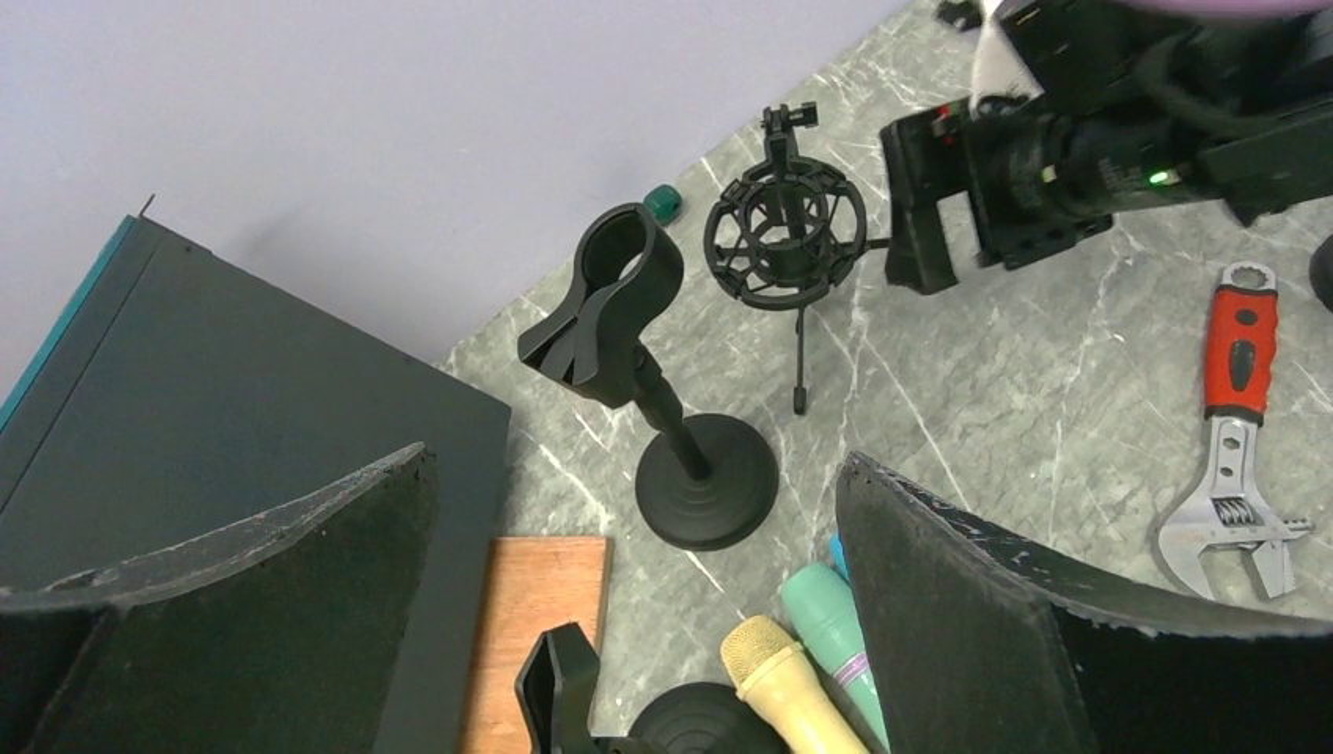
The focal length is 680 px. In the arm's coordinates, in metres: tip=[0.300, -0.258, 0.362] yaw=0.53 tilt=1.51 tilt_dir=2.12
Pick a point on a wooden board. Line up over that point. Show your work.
Wooden board: at (547, 569)
Spot straight below the gripper: (797, 710)
Offset right in the image ~ -0.178 m
Offset up in the image ~ 0.107 m
Image right, in the arm's axes = (cos(yaw), sin(yaw)) = (cos(0.53), sin(0.53)) = (0.863, 0.506)
Image up, in the arm's axes = (-sin(yaw), cos(yaw)) = (-0.506, 0.863)
Move = offset right * image right + offset up * image up = -0.178 * (0.863, 0.506) + 0.107 * (-0.506, 0.863) = (-0.208, 0.002) m
Target = tip + move = (0.300, -0.258) + (-0.208, 0.002) = (0.092, -0.256) m
Distance to move = sqrt((-0.208)**2 + 0.002**2) = 0.208 m
Lined up to begin with (within 0.02 m)? 0.208 >= 0.02, so no
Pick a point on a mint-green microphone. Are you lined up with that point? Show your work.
Mint-green microphone: at (816, 592)
Spot straight below the gripper: (797, 710)
Offset right in the image ~ 0.019 m
Offset up in the image ~ 0.066 m
Image right, in the arm's axes = (cos(yaw), sin(yaw)) = (cos(0.53), sin(0.53)) = (0.863, 0.506)
Image up, in the arm's axes = (-sin(yaw), cos(yaw)) = (-0.506, 0.863)
Move = offset right * image right + offset up * image up = 0.019 * (0.863, 0.506) + 0.066 * (-0.506, 0.863) = (-0.017, 0.067) m
Target = tip + move = (0.300, -0.258) + (-0.017, 0.067) = (0.283, -0.191) m
Distance to move = sqrt((-0.017)**2 + 0.067**2) = 0.069 m
Lined up (within 0.02 m)? 0.069 >= 0.02, so no
